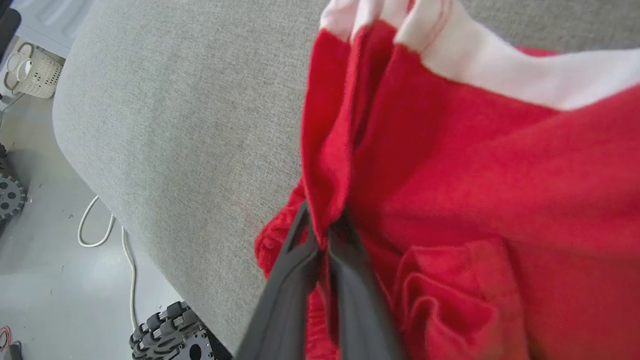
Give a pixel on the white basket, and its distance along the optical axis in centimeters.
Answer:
column 30, row 72, 137.4 cm
